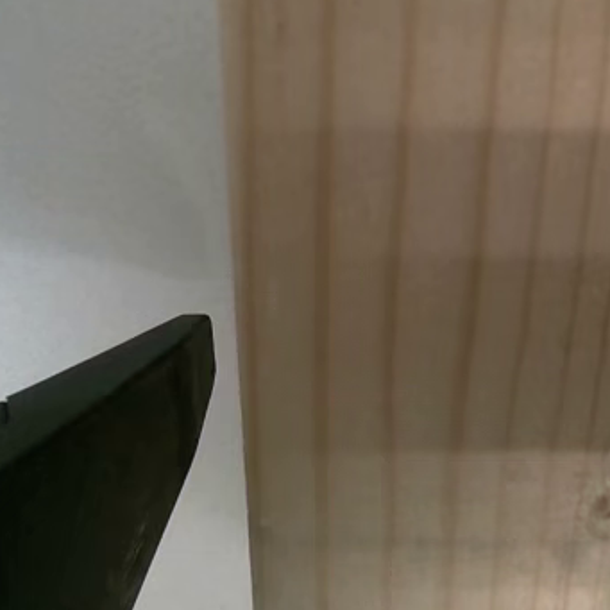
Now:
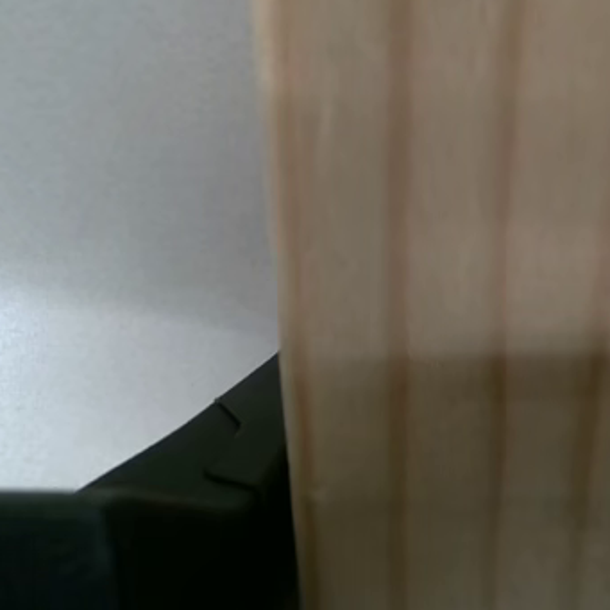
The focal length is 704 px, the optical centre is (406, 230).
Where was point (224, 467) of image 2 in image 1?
on the gripper
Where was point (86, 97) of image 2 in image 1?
[133, 188]
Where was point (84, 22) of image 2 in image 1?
[132, 128]
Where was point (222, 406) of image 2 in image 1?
on the gripper
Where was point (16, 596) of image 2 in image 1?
on the gripper
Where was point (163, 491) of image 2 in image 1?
on the gripper
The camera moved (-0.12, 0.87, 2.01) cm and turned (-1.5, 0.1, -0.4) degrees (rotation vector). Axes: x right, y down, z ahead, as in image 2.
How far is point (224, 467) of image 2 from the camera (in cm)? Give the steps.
Match in image 1: it moves with the camera, so can't triangulate
Depth by eye ≈ 6.1 cm
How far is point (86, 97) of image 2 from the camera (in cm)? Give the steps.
Match in image 1: (133, 188)
Lens distortion: small
Without the rotation = (133, 188) rotated by (1.5, -0.1, 0.4) degrees = (131, 168)
Parallax in y = 168 - 97 = 71 px
Pixels from centre = 168 - 230 = -62 px
Depth = (focal length × move down - pixels from centre × move ahead) / parallax = (704 × 0.87 - (-62) × 2.01) / 71 = (612.48 - (-124.62)) / 71 = 737.1 / 71 = 10.4 cm
